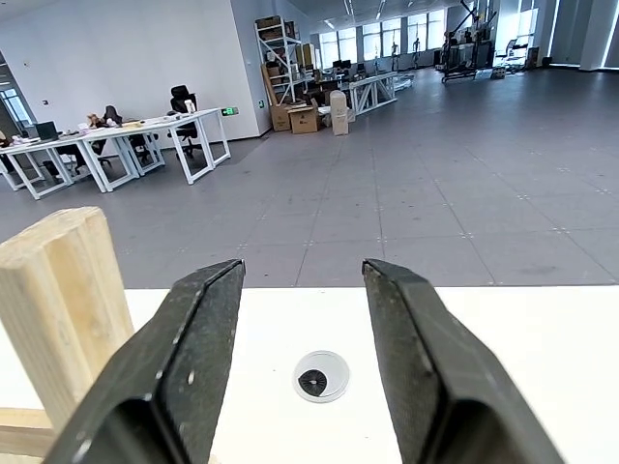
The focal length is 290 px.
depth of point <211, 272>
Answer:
8.3cm.
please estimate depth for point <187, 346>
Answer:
6.0cm.
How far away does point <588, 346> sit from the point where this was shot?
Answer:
28.1cm.
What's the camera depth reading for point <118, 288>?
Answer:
13.7cm.
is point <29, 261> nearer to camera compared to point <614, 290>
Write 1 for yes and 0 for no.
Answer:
1
